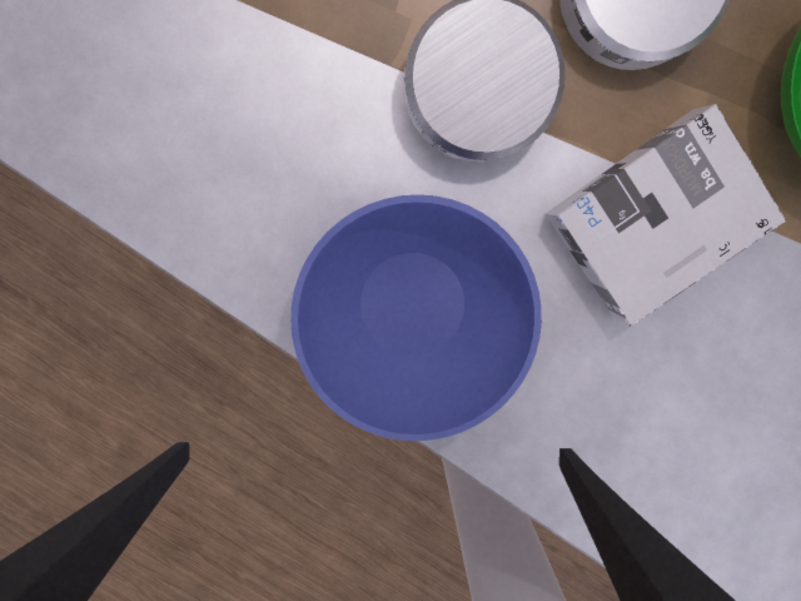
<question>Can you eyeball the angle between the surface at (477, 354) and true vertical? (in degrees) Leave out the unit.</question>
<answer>41</answer>
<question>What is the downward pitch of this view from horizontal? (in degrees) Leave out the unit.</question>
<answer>80</answer>
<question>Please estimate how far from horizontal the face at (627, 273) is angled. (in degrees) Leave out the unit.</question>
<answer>0</answer>
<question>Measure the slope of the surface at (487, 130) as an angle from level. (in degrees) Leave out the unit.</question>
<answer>0</answer>
